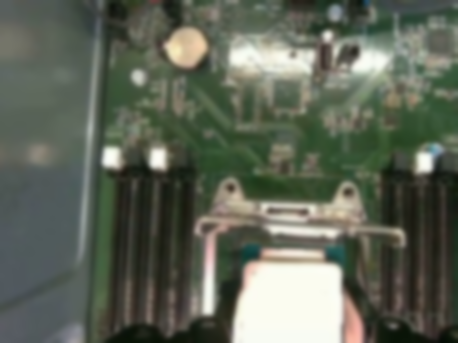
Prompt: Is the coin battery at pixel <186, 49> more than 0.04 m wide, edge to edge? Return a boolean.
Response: false

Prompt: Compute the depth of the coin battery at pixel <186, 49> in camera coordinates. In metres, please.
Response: about 0.170 m

